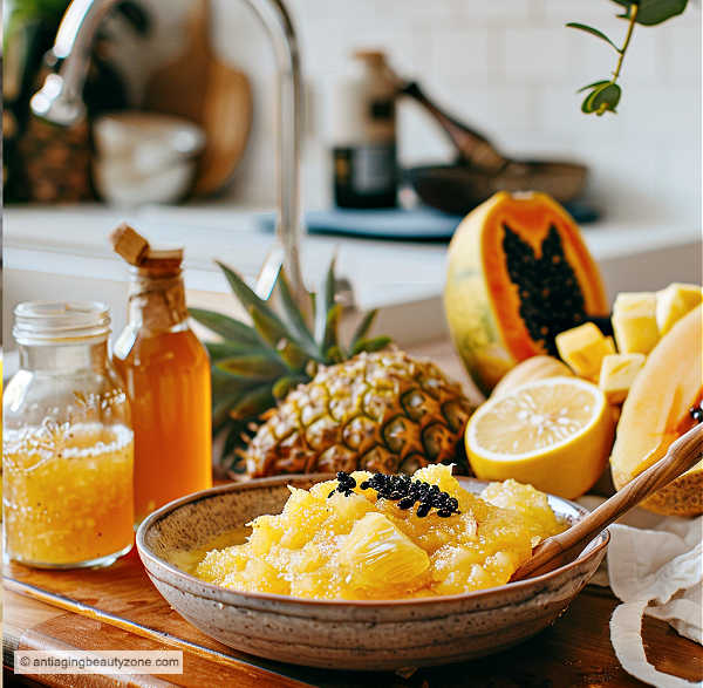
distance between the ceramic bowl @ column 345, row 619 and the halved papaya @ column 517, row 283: 42.2cm
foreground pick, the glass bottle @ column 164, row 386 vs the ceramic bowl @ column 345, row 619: the ceramic bowl
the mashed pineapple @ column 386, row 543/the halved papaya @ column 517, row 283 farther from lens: the halved papaya
